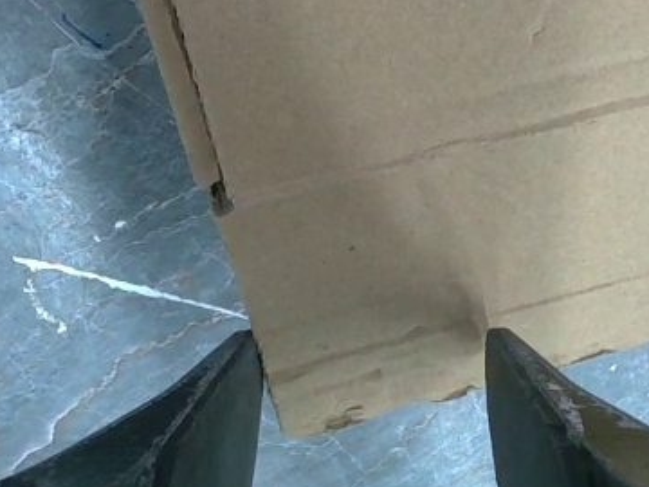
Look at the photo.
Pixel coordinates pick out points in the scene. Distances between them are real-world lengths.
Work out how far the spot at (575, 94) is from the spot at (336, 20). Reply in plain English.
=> A straight line from the spot at (575, 94) to the spot at (336, 20) would be 4.6 cm long.
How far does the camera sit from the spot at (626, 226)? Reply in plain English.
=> From the lens, the spot at (626, 226) is about 13.8 cm away.
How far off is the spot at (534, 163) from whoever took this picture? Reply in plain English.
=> Looking through the camera, the spot at (534, 163) is about 12.9 cm away.
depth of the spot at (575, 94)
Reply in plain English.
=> The range from the camera to the spot at (575, 94) is 12.5 cm.
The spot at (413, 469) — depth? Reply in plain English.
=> From where the picture was taken, the spot at (413, 469) is about 25.5 cm away.
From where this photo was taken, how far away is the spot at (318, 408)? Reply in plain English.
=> The spot at (318, 408) appears at a camera distance of 14.7 cm.
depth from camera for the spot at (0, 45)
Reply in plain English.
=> The estimated depth of the spot at (0, 45) from the camera is 16.8 cm.
